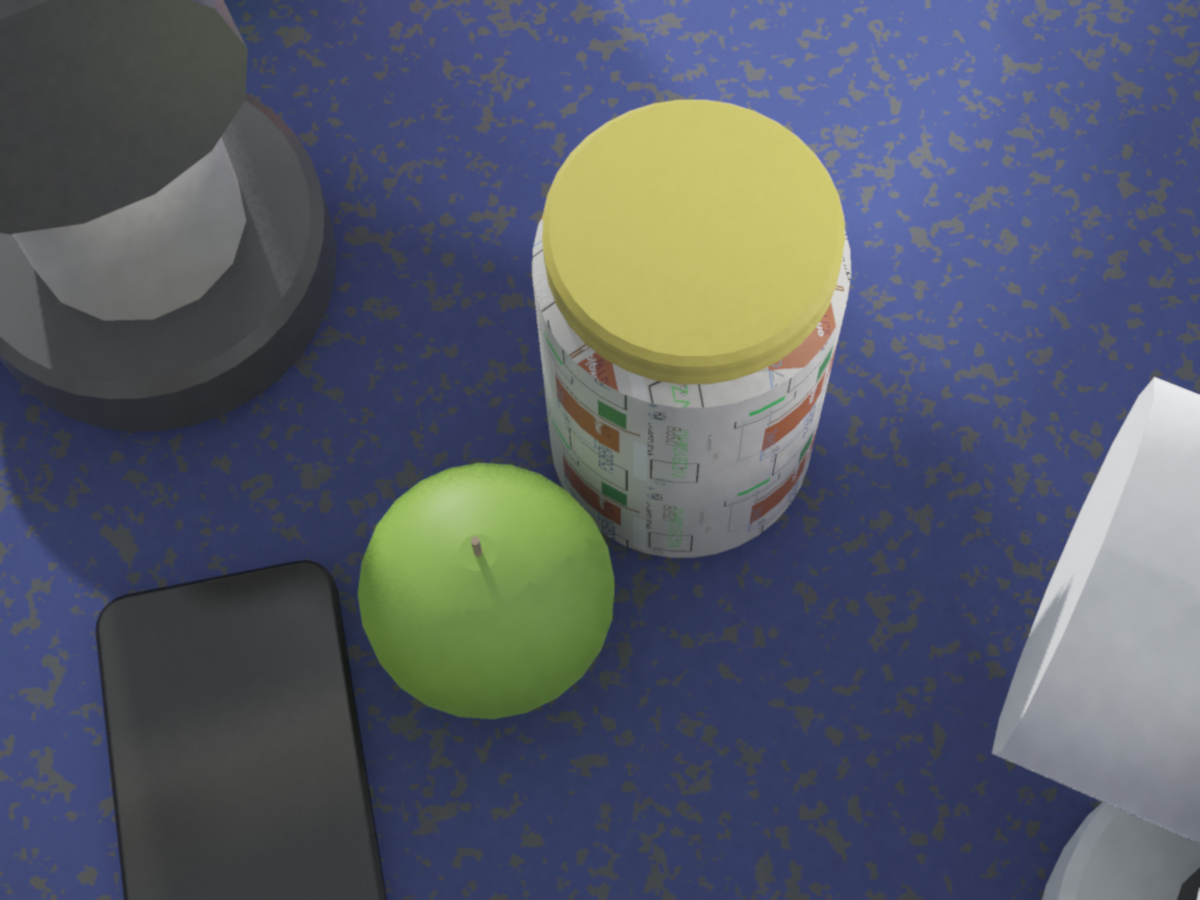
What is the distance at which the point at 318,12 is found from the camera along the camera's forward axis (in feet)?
2.247

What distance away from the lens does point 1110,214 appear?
0.648m

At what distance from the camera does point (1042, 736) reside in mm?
468

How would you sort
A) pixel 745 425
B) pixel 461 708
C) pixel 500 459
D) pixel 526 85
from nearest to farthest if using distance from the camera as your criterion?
pixel 745 425
pixel 461 708
pixel 500 459
pixel 526 85

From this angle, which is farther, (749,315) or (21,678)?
(21,678)

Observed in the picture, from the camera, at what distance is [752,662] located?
590 millimetres

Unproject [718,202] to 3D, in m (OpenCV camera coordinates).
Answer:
(0.031, -0.064, 0.486)

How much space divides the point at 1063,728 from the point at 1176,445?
75mm

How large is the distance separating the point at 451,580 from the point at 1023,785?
18.9 cm

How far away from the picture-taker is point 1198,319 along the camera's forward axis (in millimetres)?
632

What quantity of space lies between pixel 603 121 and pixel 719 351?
0.715 ft

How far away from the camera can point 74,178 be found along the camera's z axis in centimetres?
49.2

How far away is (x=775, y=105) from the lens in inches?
26.25

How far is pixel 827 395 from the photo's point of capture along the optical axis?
2.048 ft

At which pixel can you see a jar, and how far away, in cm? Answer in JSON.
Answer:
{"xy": [688, 322], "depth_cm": 47.3}

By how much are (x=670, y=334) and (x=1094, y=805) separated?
0.707ft

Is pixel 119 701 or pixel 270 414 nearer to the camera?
pixel 119 701

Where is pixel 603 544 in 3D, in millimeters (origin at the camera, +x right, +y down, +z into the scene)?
(1, 28, 558)
